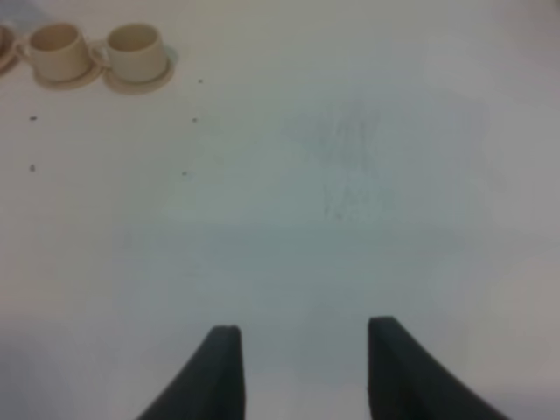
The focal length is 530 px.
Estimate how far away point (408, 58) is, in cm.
53.0
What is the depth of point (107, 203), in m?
0.424
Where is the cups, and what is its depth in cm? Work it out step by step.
Location: (59, 50)
Opposite edges: (30, 62), (86, 44)
Apparent size = sqrt((86 - 30)^2 + (62 - 44)^2) = 59 px
True size ≈ 5.5 cm
Depth = focal length * true size / apparent size = 530 * 5.5 / 59 = 49.4 cm
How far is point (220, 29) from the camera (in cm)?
57.5
